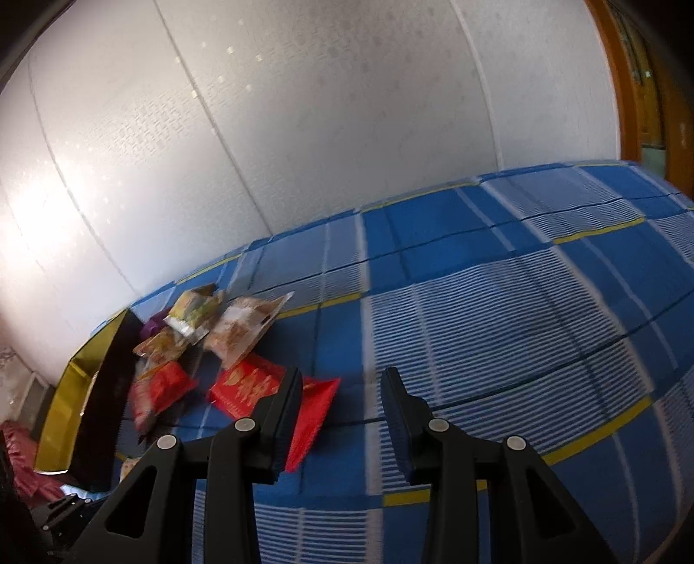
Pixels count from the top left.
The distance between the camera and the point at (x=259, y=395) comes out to 162 mm.
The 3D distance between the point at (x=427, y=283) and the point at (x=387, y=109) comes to 265 mm.
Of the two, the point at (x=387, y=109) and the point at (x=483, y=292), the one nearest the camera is the point at (x=483, y=292).
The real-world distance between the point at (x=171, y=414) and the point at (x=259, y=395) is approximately 116 mm.
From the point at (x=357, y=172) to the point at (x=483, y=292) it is 271 mm.
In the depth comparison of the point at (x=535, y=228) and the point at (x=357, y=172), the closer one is the point at (x=535, y=228).
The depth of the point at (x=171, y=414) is 194 mm.
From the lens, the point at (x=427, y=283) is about 201 mm away.
